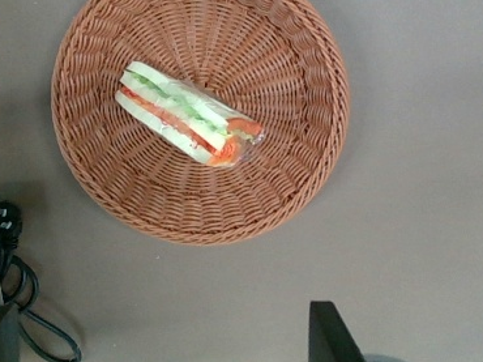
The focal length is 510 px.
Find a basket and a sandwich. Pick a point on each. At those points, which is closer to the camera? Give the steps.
Basket: at (269, 25), depth ~ 52.5 cm
Sandwich: at (188, 114), depth ~ 45.3 cm
Depths: 45.3 < 52.5
Closer to the camera: sandwich
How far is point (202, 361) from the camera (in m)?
0.63
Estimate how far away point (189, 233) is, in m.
0.54
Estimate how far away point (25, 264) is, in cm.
59.0
